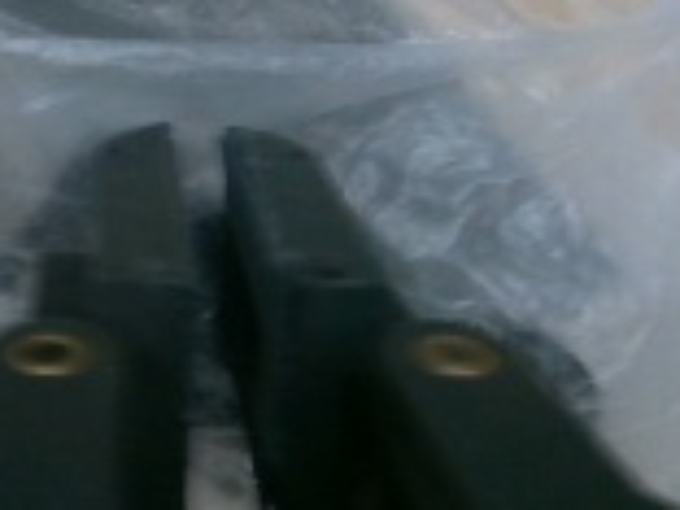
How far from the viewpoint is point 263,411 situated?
0.082 m

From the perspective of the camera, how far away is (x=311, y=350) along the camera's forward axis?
0.259 feet

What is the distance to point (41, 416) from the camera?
0.206 ft

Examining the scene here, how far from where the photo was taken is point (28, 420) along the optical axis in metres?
0.062

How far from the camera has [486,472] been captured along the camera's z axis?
6.4cm

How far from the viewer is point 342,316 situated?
7.9cm

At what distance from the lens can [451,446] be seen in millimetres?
66

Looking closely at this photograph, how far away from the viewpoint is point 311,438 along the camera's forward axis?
3.18 inches
